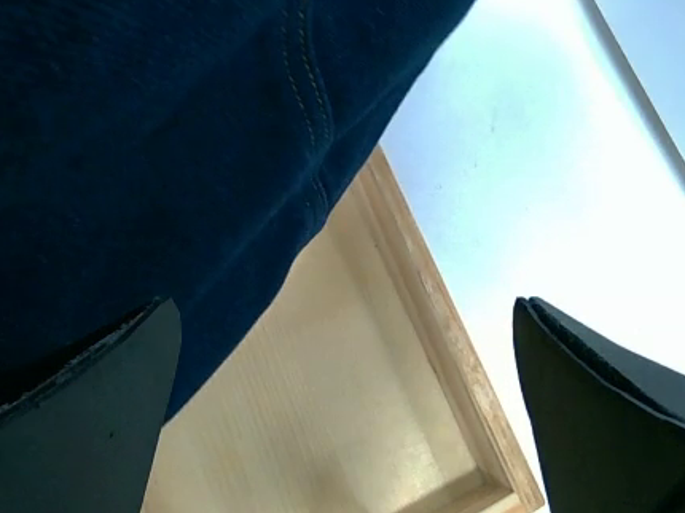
Question: Check the photo: how much farther is the point at [496, 58] than the point at [537, 389]? Report lengths in millimetres. Digits only.
Answer: 394

Question: What distance separates the point at [516, 507] from the point at [496, 58]? Report lengths in millimetres. Digits only.
Answer: 354

Question: How far apart, point to point, are the point at [445, 349] and the point at [456, 247]? Report lengths in millimetres. Digits only.
Answer: 91

Question: What's the depth to the point at [516, 507]? Report lengths in millimetres. Digits only.
Answer: 388

Question: How far back from the lens is the point at [445, 349]? Report lengths in millimetres. Digits only.
Answer: 420

Question: Depth of the point at [524, 434] from the viewer? Report lengths in millimetres. Digits only.
Answer: 453

Question: Give me the direct distance from the point at [524, 434] to the point at [456, 225]. Report lengths in millimetres. Digits only.
Answer: 162

Question: How far from the camera would you say the point at [456, 225] is? Report lengths in millimetres. Digits only.
Answer: 480

